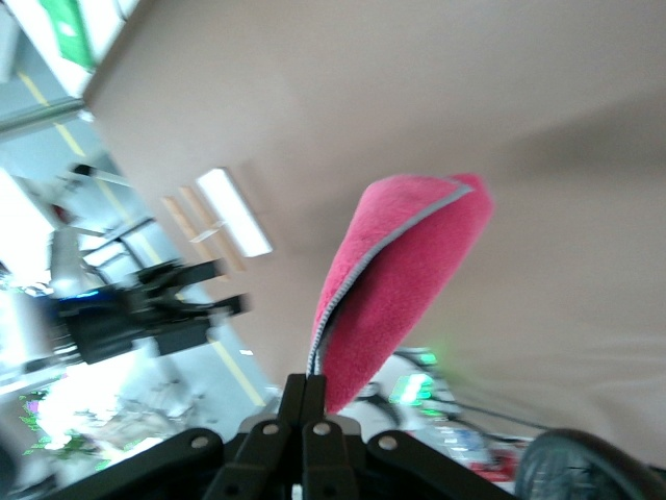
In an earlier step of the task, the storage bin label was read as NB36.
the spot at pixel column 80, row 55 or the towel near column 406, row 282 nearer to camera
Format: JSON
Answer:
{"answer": "towel near column 406, row 282"}
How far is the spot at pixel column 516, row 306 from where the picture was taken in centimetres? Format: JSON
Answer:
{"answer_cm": 71.3}
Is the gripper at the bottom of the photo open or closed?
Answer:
The gripper is closed.
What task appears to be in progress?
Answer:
Handling a pink cloth
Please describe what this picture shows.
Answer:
A black gripper holds a folded pink cloth with a grey edge above a pale surface, with another black robotic device visible to the left.
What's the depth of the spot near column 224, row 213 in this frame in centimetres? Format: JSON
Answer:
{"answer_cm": 106.3}
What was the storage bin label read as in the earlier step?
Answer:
The storage bin label was read as NB36.
